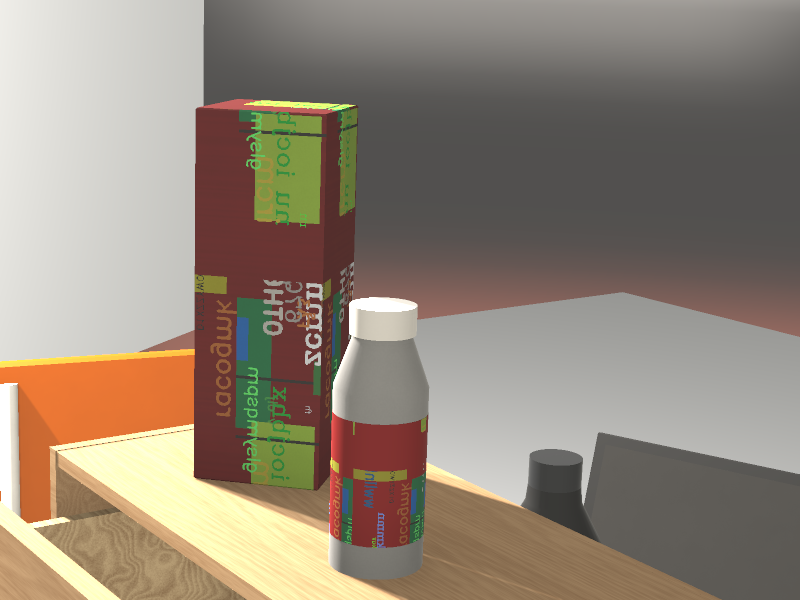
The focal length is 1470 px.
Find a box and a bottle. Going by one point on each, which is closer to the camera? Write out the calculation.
Box: at (271, 286), depth: about 74.9 cm
Bottle: at (379, 444), depth: about 64.1 cm
Compare the depths: 64.1 < 74.9
Closer: bottle
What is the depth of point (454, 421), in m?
4.918
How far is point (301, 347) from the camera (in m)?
0.752
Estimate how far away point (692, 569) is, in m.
1.165
